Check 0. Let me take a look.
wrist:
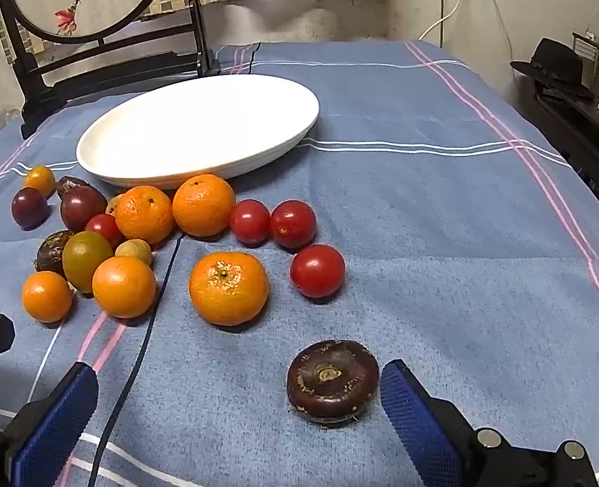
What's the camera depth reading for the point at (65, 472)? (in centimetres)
11.7 centimetres
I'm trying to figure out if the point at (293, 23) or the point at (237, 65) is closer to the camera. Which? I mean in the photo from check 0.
The point at (237, 65)
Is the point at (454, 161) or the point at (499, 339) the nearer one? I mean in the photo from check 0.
The point at (499, 339)
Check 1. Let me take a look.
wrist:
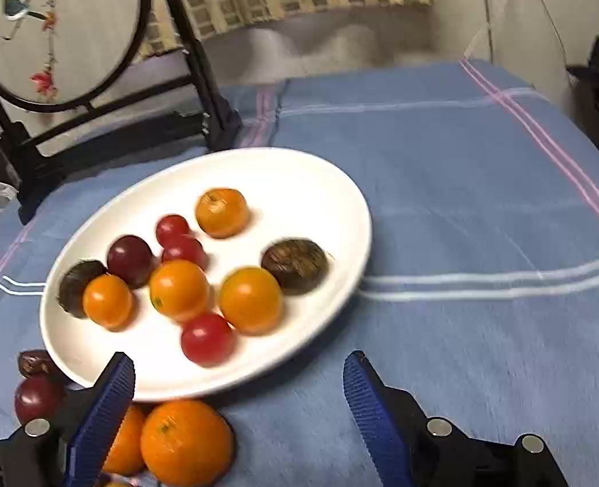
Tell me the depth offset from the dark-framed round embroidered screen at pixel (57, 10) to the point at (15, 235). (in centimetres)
10.1 centimetres
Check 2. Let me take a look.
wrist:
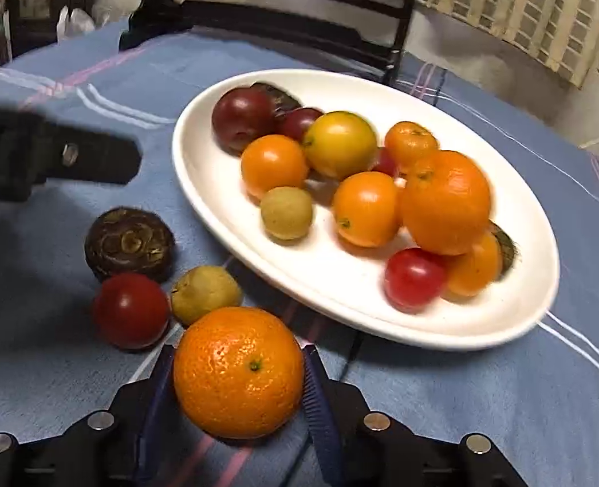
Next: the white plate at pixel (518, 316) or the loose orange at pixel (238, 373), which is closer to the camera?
The loose orange
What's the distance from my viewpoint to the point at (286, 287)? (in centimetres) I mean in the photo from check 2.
12.2 centimetres
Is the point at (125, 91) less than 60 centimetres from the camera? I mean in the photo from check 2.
Yes
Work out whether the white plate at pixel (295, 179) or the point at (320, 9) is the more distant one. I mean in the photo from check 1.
The point at (320, 9)
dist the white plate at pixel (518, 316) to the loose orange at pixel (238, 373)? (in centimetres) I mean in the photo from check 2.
13.8 centimetres
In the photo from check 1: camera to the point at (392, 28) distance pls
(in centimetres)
88.5 centimetres
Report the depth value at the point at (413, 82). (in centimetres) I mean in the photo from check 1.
49.0 centimetres
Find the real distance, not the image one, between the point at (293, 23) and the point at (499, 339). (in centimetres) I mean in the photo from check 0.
118.4 centimetres
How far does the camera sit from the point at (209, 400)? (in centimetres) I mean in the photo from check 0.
15.6 centimetres
